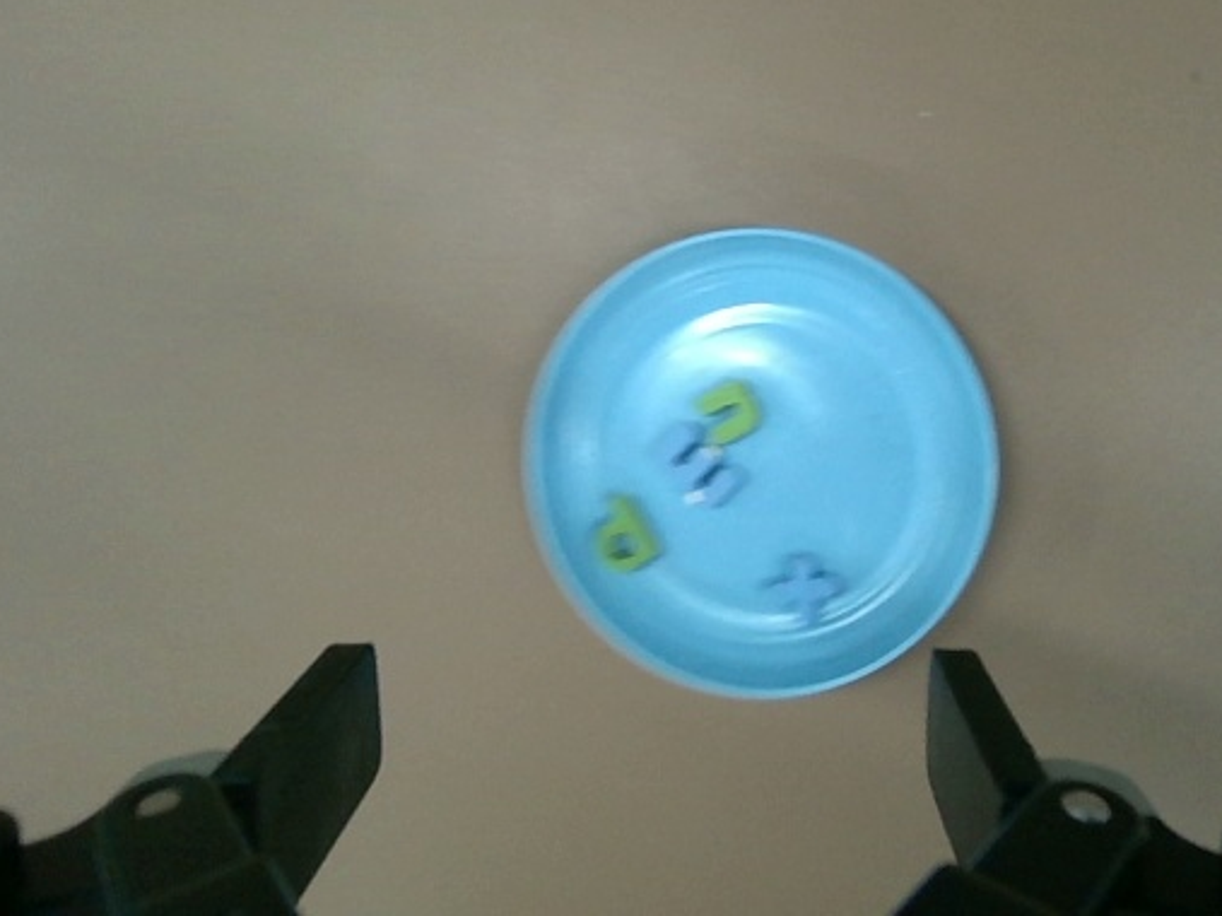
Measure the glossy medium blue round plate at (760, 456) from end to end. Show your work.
Real size ≈ 20.1 cm
Edge pixels: (524, 462), (996, 462)
Apparent size = 996 - 524 = 472 px
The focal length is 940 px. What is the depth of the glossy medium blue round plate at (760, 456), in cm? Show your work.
Distance = focal length × real size / apparent size = 940 × 20.1 / 472 = 40.0 cm
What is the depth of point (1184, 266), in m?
0.39
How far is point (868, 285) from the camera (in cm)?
39.2
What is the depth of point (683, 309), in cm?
41.6
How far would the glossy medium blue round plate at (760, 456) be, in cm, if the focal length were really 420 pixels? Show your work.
Distance = focal length × real size / apparent size = 420 × 20.1 / 472 = 17.9 cm
